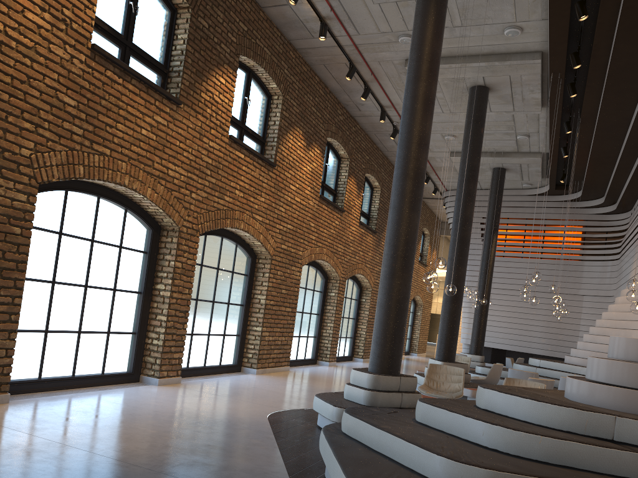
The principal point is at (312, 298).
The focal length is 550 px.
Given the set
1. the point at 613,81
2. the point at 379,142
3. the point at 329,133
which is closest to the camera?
the point at 613,81

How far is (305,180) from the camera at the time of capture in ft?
37.2

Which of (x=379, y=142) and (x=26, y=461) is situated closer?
(x=26, y=461)

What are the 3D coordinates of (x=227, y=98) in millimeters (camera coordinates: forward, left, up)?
(8430, 1312, 3078)

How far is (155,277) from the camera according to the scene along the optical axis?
308 inches

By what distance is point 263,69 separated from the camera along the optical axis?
932 cm

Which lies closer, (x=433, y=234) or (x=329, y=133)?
(x=329, y=133)

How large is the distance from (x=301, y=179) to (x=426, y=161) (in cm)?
503

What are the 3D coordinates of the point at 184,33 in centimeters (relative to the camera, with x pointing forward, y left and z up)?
(746, 174, 359)

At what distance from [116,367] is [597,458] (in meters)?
5.96

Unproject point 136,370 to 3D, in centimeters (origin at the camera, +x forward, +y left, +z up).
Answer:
(768, 247, -100)

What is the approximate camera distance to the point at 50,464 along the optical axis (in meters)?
3.87

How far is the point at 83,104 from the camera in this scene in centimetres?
597

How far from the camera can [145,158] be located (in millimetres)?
6946

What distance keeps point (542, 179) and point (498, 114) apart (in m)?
5.23

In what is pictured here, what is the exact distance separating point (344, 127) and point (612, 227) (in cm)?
907

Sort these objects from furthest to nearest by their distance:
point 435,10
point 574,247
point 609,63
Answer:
point 574,247, point 609,63, point 435,10

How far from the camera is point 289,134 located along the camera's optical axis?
10.5 m

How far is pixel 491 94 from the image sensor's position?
1081 cm

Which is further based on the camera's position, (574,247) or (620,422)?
(574,247)

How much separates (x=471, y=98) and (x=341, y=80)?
2.67m

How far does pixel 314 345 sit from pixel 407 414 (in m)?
9.13

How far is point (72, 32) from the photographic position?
18.7 feet
